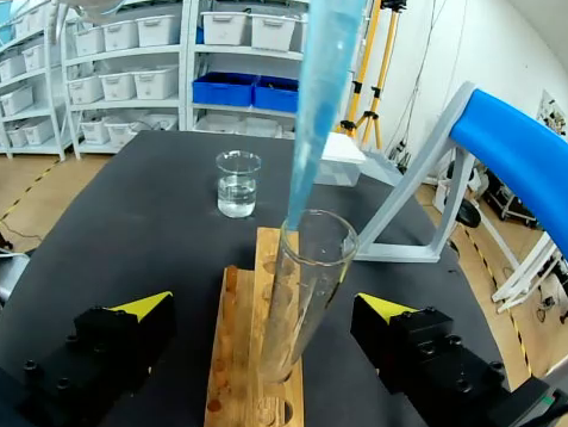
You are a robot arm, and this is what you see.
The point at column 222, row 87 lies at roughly 1488 millimetres from the camera.
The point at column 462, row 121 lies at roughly 207 millimetres from the camera.
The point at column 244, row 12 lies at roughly 1254 millimetres from the camera.
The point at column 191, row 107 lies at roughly 1617 millimetres from the camera.
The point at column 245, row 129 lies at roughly 1952 millimetres from the camera.
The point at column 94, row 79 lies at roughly 1386 millimetres from the camera.
